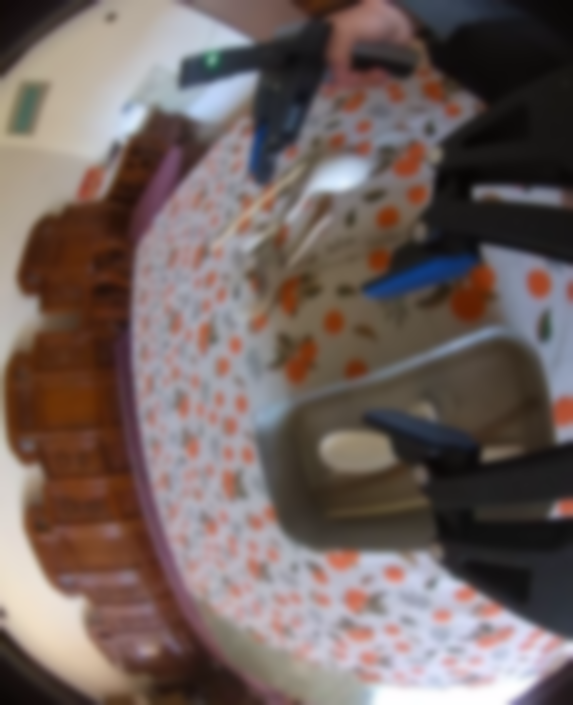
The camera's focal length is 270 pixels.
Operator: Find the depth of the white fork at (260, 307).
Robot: 295 millimetres
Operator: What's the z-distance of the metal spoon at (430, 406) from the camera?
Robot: 175 millimetres
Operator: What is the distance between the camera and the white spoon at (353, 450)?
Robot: 199 millimetres
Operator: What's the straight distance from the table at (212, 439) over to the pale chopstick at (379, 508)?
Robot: 245 millimetres
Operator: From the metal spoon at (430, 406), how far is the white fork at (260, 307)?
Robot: 202 millimetres
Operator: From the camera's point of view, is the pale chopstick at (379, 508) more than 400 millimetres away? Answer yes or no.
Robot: no
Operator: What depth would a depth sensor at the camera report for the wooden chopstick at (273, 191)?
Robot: 291 millimetres
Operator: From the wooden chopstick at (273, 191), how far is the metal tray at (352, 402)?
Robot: 262 millimetres
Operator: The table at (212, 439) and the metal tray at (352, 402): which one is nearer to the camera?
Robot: the metal tray
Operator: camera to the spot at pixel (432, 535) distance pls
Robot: 133 millimetres
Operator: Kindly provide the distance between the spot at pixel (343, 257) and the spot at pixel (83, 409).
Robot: 1270 millimetres
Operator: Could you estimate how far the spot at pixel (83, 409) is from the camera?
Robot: 914 millimetres
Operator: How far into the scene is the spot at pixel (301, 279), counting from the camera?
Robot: 263 millimetres
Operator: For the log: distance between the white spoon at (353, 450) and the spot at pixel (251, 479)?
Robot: 161 millimetres
